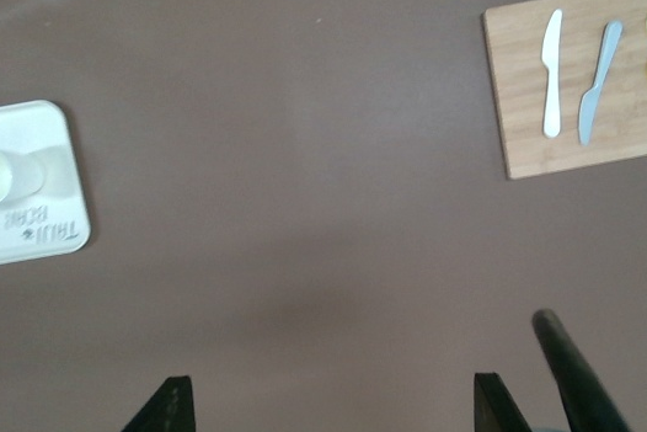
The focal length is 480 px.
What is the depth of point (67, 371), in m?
0.722
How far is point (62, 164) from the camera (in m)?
0.685
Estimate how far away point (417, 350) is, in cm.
71.5
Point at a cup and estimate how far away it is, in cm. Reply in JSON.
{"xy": [1, 175], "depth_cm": 65.2}
